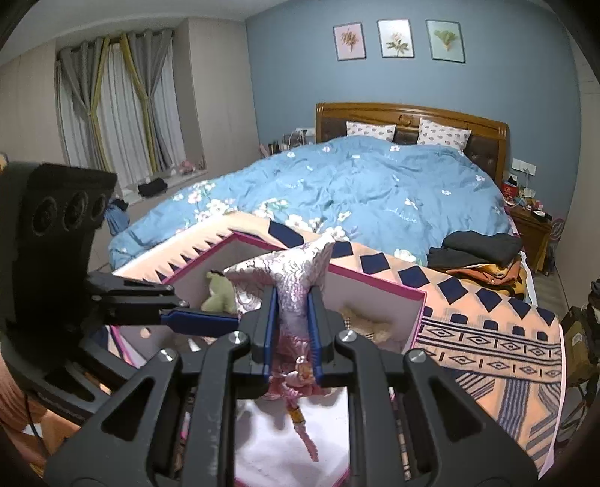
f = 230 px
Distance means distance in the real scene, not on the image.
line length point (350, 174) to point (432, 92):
1.23 m
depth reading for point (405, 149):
1.26 m
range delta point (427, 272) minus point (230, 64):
-1.63 m
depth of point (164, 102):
1.92 m
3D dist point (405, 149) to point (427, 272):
1.18 m
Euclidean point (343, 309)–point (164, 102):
2.66 m
